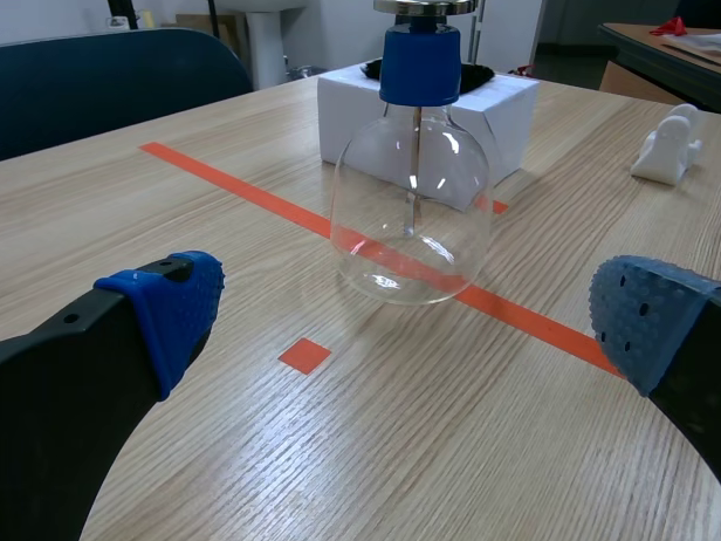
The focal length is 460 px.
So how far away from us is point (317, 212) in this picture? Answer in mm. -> 368 millimeters.
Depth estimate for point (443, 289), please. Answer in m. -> 0.254 meters.
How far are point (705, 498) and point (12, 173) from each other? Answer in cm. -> 54.3 centimeters.
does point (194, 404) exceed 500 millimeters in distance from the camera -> No.
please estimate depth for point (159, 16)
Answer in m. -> 2.158 meters.
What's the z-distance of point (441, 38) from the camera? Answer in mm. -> 201 millimeters.
